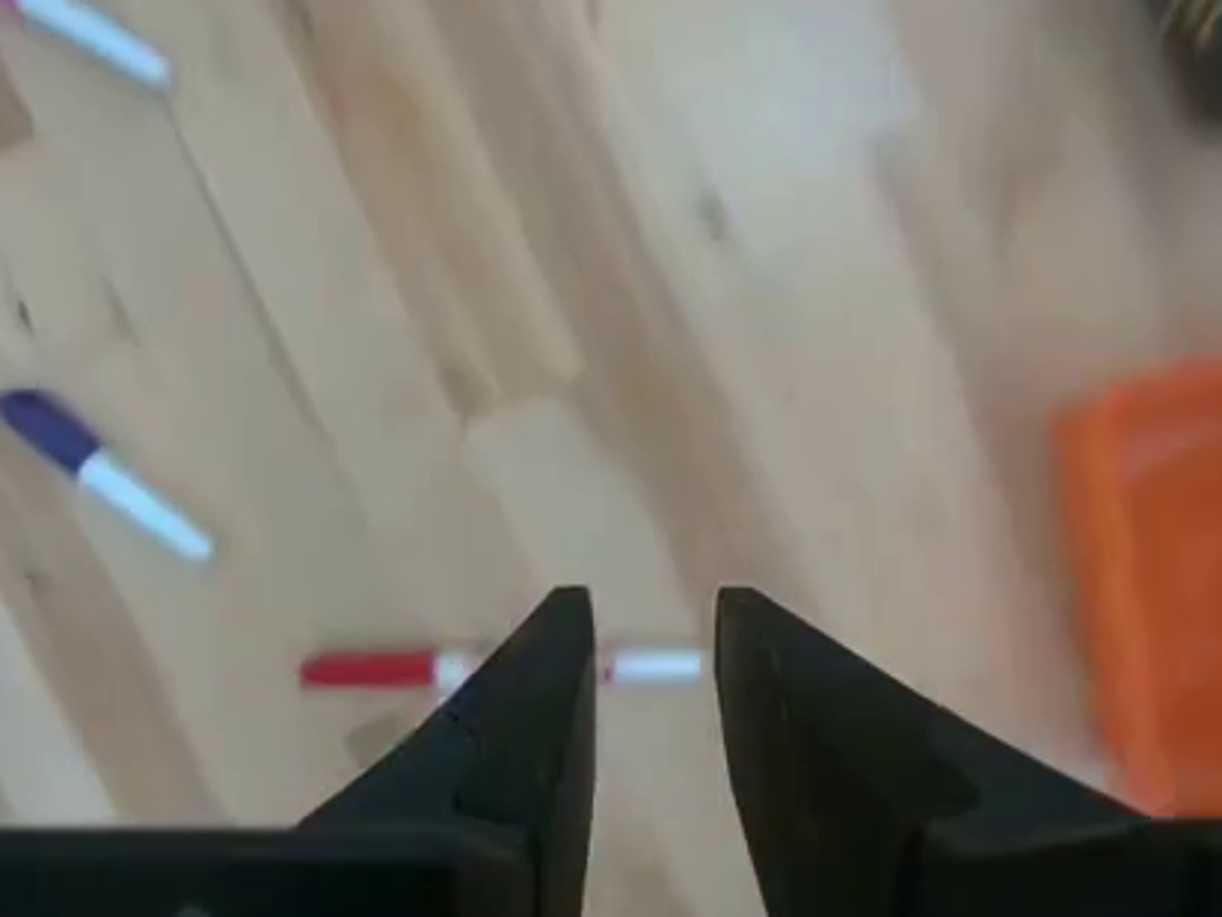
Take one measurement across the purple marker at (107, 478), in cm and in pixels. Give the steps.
Physical span ~ 8.6 cm
Edges: (9, 392), (200, 560)
Apparent span = sqrt((200 - 9)**2 + (560 - 392)**2) = 254 px
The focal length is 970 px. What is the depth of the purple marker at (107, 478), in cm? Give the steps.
Distance = focal length * physical span / apparent span = 970 * 8.6 / 254 = 32.8 cm
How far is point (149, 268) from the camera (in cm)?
31.9
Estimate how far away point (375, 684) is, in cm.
32.6
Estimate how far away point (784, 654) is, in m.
0.086
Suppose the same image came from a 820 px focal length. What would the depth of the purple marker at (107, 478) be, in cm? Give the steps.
Distance = focal length * physical span / apparent span = 820 * 8.6 / 254 = 27.8 cm
